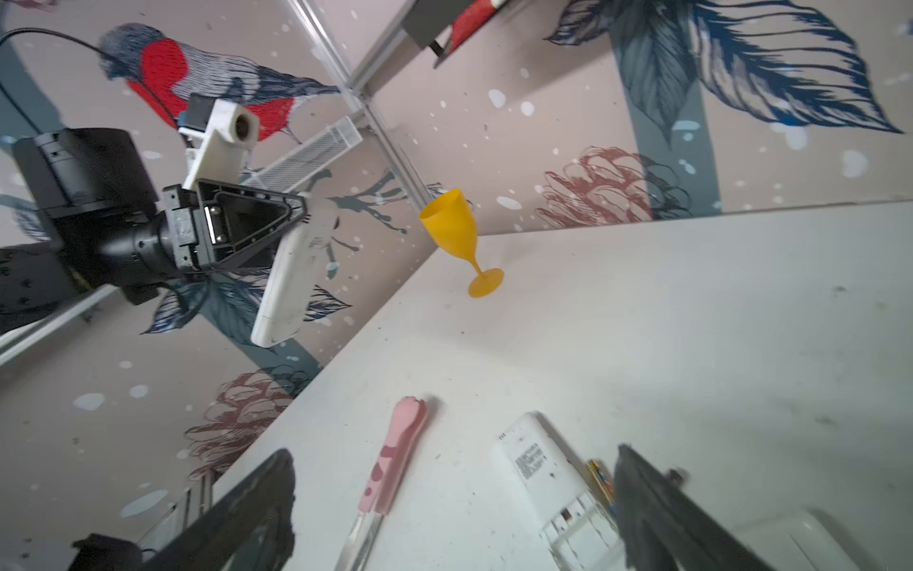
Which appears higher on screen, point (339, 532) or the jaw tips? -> The jaw tips
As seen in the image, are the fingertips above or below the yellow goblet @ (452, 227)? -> Below
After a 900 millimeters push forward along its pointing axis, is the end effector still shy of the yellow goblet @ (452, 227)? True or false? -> False
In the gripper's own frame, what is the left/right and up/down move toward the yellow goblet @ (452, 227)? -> Right 1 millimeter, down 71 millimeters
